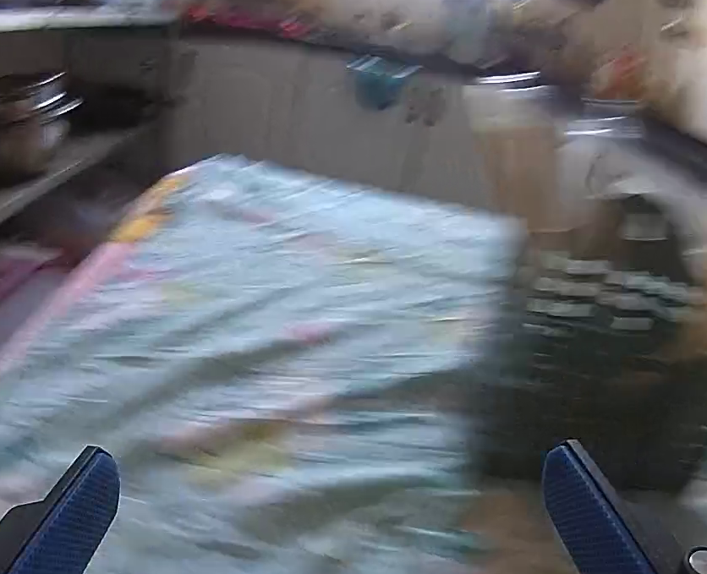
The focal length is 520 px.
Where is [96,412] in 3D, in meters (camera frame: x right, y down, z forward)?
(-0.140, 0.068, 0.254)

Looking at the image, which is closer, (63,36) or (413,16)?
(63,36)

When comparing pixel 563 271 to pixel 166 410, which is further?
pixel 166 410

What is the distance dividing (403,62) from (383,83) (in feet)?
0.394

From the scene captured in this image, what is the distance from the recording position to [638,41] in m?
1.891

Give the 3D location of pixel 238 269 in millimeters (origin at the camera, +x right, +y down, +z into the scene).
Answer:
(-97, -15, 431)

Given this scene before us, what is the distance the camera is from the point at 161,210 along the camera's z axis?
1.671 ft

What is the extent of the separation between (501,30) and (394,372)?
2018 mm

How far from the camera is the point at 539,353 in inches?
9.32

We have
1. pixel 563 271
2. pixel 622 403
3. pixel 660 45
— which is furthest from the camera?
pixel 660 45

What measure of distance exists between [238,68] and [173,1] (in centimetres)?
46.5

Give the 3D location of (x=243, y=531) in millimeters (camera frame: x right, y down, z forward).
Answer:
(-49, 110, 213)

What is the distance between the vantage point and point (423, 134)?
5.441ft

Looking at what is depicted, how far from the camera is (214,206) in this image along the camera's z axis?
53.3 centimetres

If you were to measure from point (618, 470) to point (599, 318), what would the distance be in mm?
118

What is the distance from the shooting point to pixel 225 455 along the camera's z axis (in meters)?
0.252

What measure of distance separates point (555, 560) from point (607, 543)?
181mm

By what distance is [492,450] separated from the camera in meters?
0.266

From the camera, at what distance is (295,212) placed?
1.833 ft

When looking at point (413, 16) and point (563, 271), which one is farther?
point (413, 16)

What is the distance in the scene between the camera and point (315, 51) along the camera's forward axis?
1535 mm

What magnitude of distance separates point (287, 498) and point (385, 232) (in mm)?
365

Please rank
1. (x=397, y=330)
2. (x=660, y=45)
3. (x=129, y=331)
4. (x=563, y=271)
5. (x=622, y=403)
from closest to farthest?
1. (x=563, y=271)
2. (x=622, y=403)
3. (x=129, y=331)
4. (x=397, y=330)
5. (x=660, y=45)
